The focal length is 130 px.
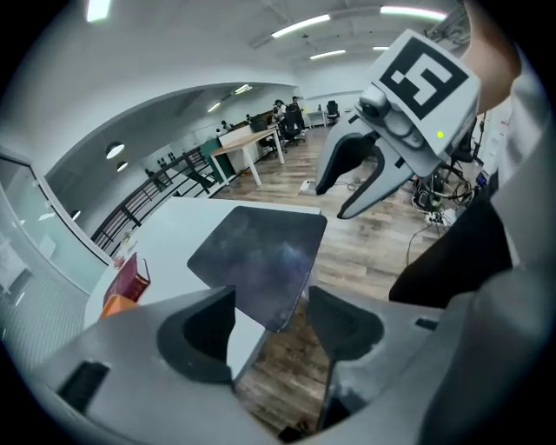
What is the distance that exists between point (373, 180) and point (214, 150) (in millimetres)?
2869

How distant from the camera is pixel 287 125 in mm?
3112

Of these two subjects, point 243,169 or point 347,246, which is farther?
point 243,169

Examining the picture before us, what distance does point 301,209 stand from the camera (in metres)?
0.280

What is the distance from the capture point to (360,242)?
0.944m

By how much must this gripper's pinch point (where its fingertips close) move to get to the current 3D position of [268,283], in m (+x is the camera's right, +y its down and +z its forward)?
(-0.020, 0.037, 0.073)

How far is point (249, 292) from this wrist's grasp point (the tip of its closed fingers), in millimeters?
99

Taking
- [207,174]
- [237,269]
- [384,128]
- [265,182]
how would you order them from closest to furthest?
[384,128]
[237,269]
[265,182]
[207,174]

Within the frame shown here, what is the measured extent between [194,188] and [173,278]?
2.802 metres

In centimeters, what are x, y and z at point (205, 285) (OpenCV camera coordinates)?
(-13.0, 11.5, 21.0)

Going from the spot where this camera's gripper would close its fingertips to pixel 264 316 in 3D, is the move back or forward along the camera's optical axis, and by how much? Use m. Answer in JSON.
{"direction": "forward", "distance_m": 0.040}

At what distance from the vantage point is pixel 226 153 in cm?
244.2

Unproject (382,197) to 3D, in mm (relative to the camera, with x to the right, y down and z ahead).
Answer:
(101, -24, 104)

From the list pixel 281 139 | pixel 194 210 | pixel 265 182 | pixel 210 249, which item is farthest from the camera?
pixel 281 139

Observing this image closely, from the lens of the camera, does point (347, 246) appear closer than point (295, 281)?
No

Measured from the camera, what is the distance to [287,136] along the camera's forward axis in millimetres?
3360

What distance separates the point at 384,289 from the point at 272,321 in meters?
0.920

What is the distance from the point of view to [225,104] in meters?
4.266

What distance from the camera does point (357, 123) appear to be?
0.373 feet

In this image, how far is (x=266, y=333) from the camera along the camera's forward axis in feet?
0.458

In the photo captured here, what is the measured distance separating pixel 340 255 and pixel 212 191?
101.36 inches

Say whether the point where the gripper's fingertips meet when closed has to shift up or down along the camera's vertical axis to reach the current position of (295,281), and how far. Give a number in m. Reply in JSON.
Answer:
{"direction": "down", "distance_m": 0.029}

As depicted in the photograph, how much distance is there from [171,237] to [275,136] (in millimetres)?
2571

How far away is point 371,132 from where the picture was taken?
0.104 m

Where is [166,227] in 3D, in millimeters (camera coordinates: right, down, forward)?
(-452, 19, 444)

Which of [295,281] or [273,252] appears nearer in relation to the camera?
[295,281]

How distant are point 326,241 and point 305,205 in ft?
1.794
